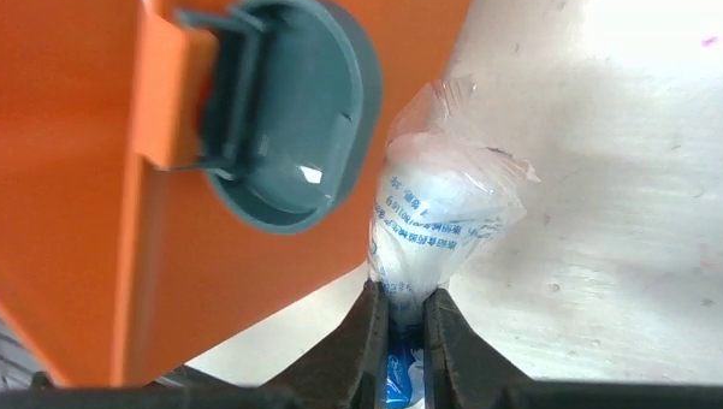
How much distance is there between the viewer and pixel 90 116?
0.27 meters

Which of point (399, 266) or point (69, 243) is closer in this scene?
point (399, 266)

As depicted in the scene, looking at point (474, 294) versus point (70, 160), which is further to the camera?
point (70, 160)

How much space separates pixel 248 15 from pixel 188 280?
7.4 cm

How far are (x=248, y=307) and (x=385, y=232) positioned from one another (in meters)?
0.07

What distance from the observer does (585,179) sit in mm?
175

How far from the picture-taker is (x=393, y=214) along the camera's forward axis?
12.1 cm

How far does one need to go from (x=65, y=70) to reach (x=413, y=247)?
0.21 meters

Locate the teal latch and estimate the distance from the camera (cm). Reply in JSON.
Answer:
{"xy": [284, 113], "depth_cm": 11.0}

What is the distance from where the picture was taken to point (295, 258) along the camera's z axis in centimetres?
18.4

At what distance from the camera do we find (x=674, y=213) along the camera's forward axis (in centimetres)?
15.9

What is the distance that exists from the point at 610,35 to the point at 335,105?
109mm

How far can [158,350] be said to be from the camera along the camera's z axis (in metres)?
0.15

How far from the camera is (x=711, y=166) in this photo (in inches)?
5.93

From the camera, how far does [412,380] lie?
5.37 inches

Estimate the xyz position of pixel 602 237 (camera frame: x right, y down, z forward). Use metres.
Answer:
(0.085, 0.011, 0.175)

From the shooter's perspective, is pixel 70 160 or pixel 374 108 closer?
pixel 374 108

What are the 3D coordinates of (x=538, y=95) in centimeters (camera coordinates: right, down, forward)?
(6.2, -3.8, 17.9)
